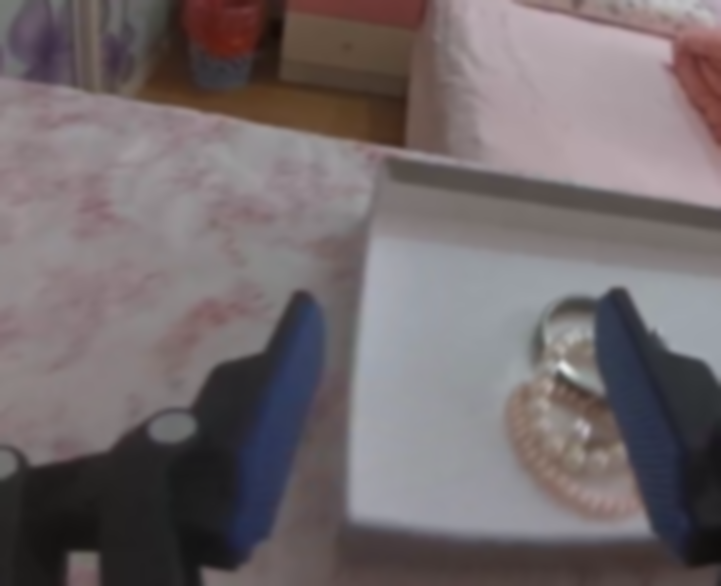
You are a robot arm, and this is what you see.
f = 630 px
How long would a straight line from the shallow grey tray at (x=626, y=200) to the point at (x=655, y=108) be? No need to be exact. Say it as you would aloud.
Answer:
one hundred nine centimetres
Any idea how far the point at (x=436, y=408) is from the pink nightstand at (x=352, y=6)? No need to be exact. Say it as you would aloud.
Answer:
one hundred eighty-one centimetres
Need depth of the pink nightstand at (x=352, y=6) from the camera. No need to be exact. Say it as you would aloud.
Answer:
one hundred eighty-one centimetres
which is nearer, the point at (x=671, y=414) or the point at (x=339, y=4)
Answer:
the point at (x=671, y=414)
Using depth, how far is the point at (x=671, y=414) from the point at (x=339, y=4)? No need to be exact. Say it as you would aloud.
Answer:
one hundred ninety-five centimetres
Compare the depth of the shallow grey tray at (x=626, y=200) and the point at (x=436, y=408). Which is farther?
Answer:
the shallow grey tray at (x=626, y=200)
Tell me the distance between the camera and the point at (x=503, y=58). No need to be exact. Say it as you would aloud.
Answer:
one hundred thirty-one centimetres
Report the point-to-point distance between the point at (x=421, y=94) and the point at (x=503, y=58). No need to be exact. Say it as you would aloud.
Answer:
twenty-six centimetres
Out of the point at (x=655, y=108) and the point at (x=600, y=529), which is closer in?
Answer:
the point at (x=600, y=529)
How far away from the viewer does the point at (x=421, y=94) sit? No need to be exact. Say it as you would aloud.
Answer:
one hundred fifty centimetres
